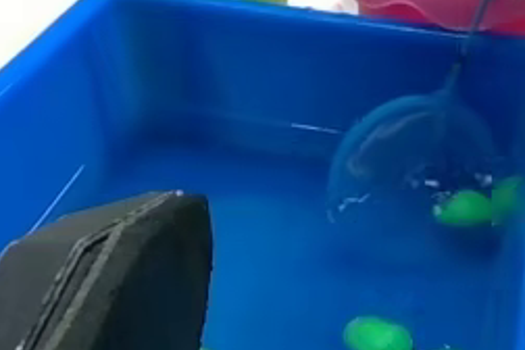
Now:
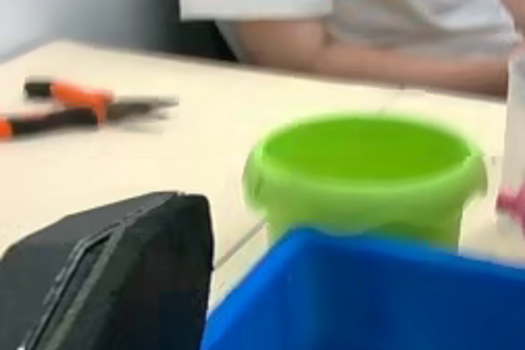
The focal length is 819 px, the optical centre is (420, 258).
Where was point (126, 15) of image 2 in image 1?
out of view
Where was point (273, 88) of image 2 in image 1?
out of view
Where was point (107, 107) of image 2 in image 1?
out of view
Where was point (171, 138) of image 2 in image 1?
out of view
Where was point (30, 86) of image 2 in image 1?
out of view
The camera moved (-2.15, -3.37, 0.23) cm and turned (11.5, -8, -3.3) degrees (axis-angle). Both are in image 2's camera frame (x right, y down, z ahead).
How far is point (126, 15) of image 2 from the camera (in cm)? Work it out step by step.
Same point in image 1: out of view, so can't triangulate
Depth by eye ≈ 91.7 cm
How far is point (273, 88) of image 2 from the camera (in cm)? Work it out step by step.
Same point in image 1: out of view, so can't triangulate
Depth by eye ≈ 74.7 cm
